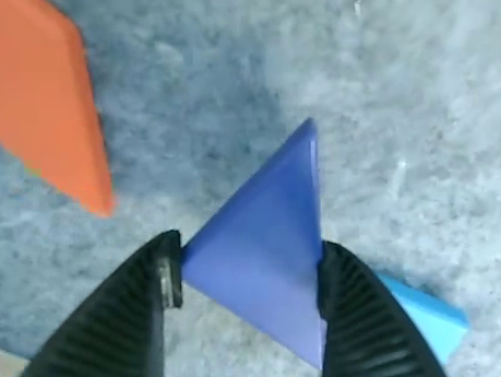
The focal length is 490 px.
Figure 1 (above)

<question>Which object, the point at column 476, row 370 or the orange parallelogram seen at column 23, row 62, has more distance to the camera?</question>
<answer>point at column 476, row 370</answer>
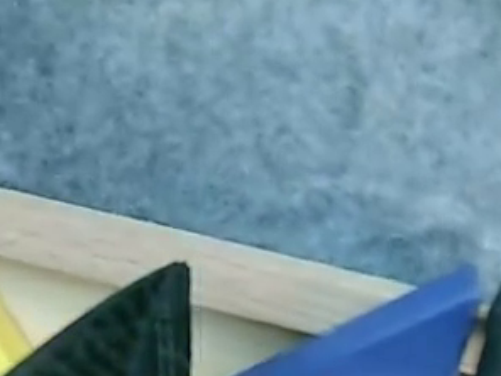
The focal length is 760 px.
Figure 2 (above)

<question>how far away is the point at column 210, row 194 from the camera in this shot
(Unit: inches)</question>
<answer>5</answer>
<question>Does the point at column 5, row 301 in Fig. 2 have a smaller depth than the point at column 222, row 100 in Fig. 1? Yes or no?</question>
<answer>no</answer>
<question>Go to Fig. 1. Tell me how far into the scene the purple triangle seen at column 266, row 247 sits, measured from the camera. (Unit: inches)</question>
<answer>4</answer>
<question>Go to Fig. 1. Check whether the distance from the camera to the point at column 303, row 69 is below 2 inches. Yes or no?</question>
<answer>no</answer>
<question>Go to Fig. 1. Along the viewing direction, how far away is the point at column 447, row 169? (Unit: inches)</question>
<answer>5</answer>
